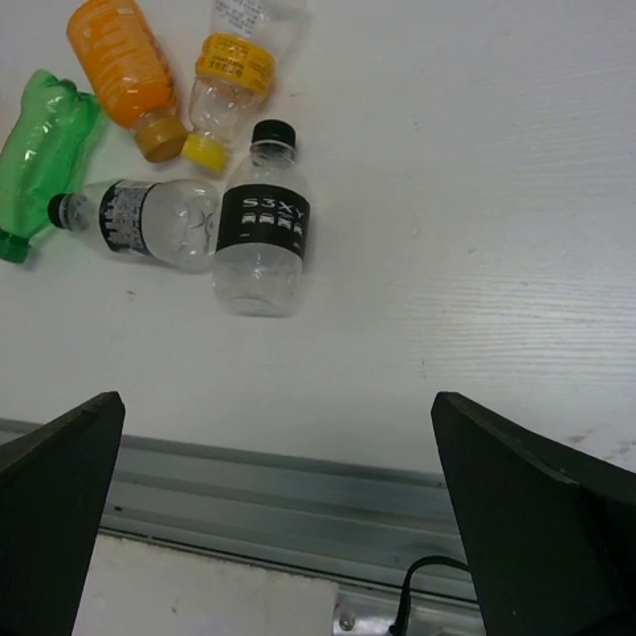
Query: Approaching the dark-labelled bottle at pixel (263,237) to sweep it over to the orange bottle at pixel (109,32): come at it from the right or left, in camera terms?
Result: Right
Query: Is it false that the yellow cap at pixel (200,149) sits right of the photo's centre?
Result: Yes
Query: If you convert top-origin pixel y to y-up coordinates using y' = height - y, which has the smaller y', the green bottle at pixel (51,145) or the orange bottle at pixel (109,32)?
Result: The green bottle
Query: If pixel rows were numbered from the bottom of the photo upward, which of the green bottle at pixel (51,145) or the orange bottle at pixel (109,32) would sit on a higher-numbered row?
Result: The orange bottle
Query: Would the left-right distance between the dark-labelled bottle at pixel (263,237) and the orange bottle at pixel (109,32) start shrinking if the dark-labelled bottle at pixel (263,237) rolled toward the right of the picture?
Result: No
Query: To line the green bottle at pixel (51,145) up horizontally with the yellow cap at pixel (200,149) in the image, which way should it slide, left or right?
Result: Right
